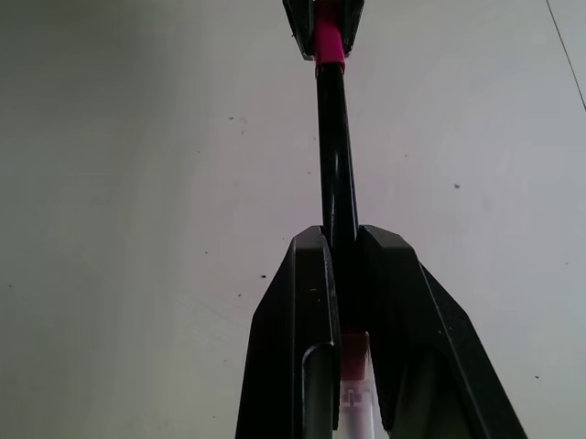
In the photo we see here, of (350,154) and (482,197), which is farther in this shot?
(482,197)

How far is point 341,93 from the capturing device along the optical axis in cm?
10.4

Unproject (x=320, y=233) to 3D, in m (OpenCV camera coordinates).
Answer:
(0.008, 0.004, 0.090)

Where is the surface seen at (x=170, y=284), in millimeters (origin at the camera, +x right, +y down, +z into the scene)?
(-53, 30, 162)

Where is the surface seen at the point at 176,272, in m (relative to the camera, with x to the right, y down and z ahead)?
(-0.051, 0.024, 0.165)

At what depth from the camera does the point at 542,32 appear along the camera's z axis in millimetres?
311

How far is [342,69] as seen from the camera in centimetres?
10.8

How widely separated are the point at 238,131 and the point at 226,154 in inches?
0.65

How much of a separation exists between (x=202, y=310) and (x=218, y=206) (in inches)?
2.03

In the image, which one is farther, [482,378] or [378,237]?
[378,237]

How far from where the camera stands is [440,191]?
0.217 meters

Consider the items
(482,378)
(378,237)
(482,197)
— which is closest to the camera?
(482,378)

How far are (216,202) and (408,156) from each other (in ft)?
0.395

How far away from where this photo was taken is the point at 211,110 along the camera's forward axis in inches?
7.93

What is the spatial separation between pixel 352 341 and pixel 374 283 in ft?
0.052

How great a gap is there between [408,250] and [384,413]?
0.033 meters

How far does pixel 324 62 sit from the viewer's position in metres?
0.106

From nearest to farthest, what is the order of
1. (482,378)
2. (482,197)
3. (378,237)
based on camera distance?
1. (482,378)
2. (378,237)
3. (482,197)

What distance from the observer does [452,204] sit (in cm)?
21.5

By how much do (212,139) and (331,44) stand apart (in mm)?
103

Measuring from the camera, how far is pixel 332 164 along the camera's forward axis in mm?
96

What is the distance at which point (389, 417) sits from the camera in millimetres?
69
